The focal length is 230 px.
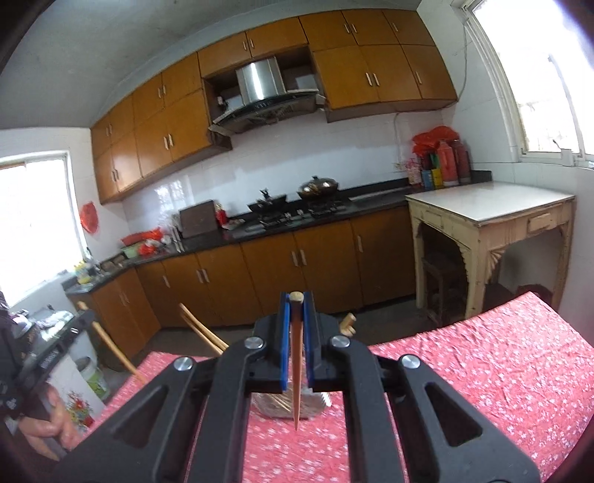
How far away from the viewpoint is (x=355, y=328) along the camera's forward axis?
145.0cm

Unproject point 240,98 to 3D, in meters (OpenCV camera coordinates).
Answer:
(-0.515, -1.333, 1.764)

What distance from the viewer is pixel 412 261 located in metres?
1.450

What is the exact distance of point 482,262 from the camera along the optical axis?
601 mm

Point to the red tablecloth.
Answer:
(483, 364)

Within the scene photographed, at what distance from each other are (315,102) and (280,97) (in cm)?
32.0

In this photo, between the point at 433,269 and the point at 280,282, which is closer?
the point at 433,269

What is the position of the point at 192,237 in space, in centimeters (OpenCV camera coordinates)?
(-99.7, -5.0, 204.5)

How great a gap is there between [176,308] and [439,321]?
80.28 inches

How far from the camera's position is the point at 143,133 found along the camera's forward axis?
157.0 cm

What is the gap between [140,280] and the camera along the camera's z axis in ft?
5.749

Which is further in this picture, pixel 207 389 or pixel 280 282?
pixel 280 282

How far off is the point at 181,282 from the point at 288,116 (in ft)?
5.370

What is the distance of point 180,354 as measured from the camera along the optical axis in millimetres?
1486

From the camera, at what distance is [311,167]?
1891 mm

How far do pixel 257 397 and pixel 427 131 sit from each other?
7.393ft

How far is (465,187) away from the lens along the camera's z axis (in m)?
1.165

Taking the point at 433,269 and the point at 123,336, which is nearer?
the point at 433,269
